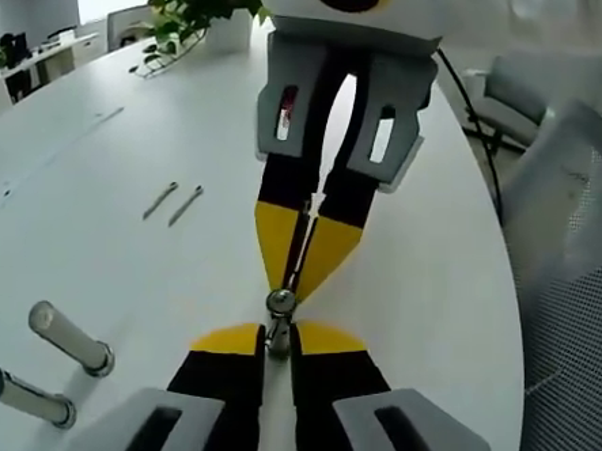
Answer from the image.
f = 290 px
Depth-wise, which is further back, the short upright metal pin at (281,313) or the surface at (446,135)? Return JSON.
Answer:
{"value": "surface at (446,135)"}
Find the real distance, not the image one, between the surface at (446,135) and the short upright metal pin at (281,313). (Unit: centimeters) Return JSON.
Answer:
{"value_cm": 39.1}
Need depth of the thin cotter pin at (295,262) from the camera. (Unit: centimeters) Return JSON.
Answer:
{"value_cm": 13.4}
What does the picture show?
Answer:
Two black, grey and yellow grippers meet at a small metal part above a white table.
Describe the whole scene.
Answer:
Two grippers with yellow tips are working on a small metal part over a white table with a curved edge. Two thin pins lie on the table, and two thicker metal pins are at the lower left. A leafy green plant, office furniture and a grey mesh chair are around the table.
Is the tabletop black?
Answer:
No, it's white.
